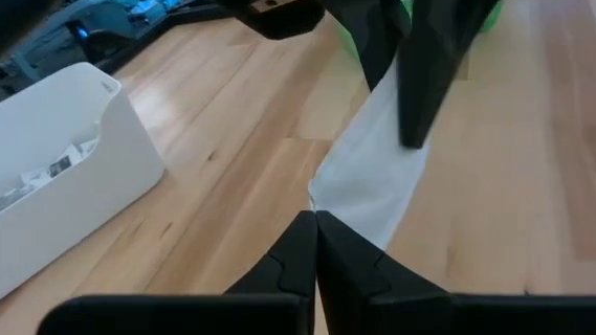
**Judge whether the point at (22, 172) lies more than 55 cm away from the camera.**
No

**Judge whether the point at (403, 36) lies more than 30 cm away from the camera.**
No

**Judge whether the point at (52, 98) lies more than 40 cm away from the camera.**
No

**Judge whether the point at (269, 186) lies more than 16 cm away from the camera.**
Yes

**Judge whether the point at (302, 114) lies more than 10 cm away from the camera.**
Yes

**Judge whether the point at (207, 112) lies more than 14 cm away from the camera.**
Yes

